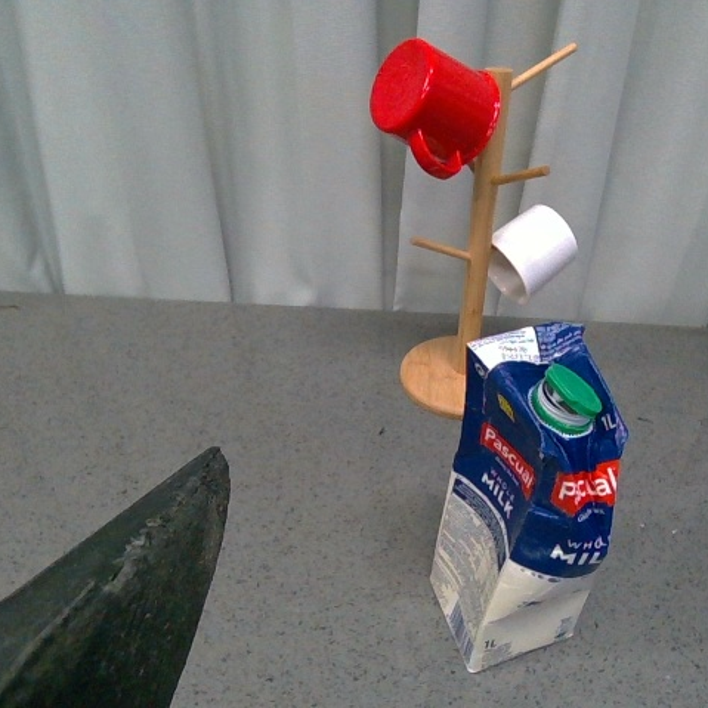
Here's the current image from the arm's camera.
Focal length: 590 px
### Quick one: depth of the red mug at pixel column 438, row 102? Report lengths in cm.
About 39.5 cm.

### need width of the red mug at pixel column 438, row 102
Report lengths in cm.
About 9.0 cm.

